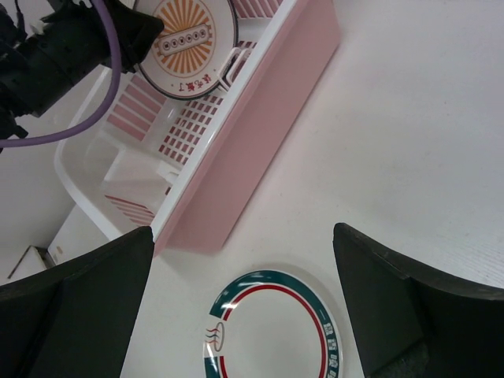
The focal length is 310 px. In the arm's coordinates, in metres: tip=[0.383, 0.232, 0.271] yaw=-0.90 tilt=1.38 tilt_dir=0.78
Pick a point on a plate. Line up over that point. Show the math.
Plate: at (270, 328)
Where the gripper would land: (356, 296)
Gap right in the picture: about -0.106 m
Gap up in the picture: about -0.028 m
Picture right, in the arm's axes = (cos(yaw), sin(yaw)) = (cos(-0.90), sin(-0.90)) = (0.622, -0.783)
Picture up, in the arm's axes = (-sin(yaw), cos(yaw)) = (0.783, 0.622)
Move = gap right * picture right + gap up * picture up = -0.106 * (0.622, -0.783) + (-0.028) * (0.783, 0.622) = (-0.088, 0.066) m
Target = tip + move = (0.383, 0.232) + (-0.088, 0.066) = (0.295, 0.298) m
Distance to move = sqrt((-0.088)^2 + 0.066^2) = 0.110 m
Already lined up (within 0.02 m)? 0.110 >= 0.02, so no
